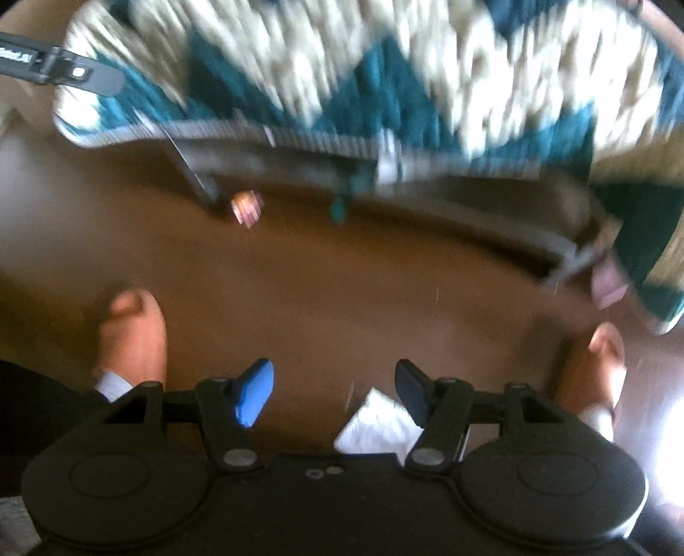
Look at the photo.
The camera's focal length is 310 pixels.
Prompt: Locate the white crumpled paper with one point.
Response: (376, 421)

Prompt: Which is nearer to us in this shot, the point at (411, 42) or the point at (490, 316)?
Response: For the point at (411, 42) versus the point at (490, 316), closer to the camera is the point at (411, 42).

Prompt: How much extra distance from the camera does the point at (123, 198) have compared with the pale pinkish scrap located at (606, 284)? Use centimetres.
Response: Behind the pale pinkish scrap located at (606, 284), at a greater camera distance, sits the point at (123, 198), by 15.2 cm.

